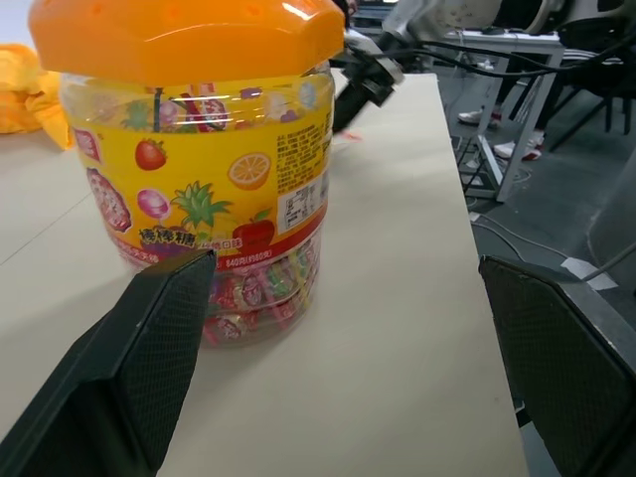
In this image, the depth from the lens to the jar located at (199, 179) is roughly 14.3 centimeters.
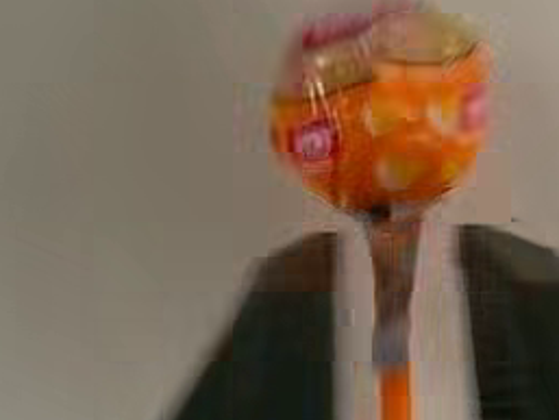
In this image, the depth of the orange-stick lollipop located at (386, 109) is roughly 9.3 centimeters.
